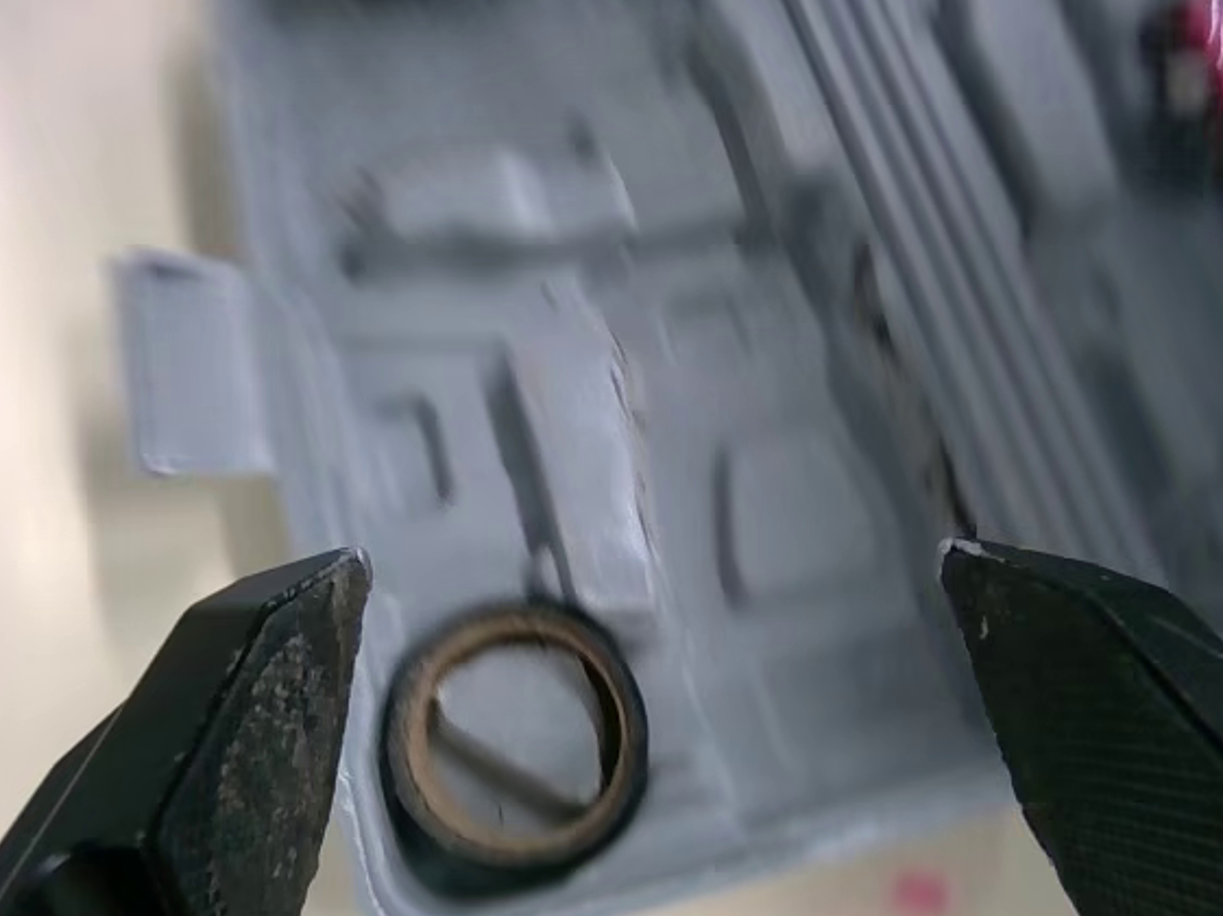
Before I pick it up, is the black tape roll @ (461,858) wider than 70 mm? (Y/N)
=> N
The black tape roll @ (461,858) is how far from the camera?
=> 5.0 in
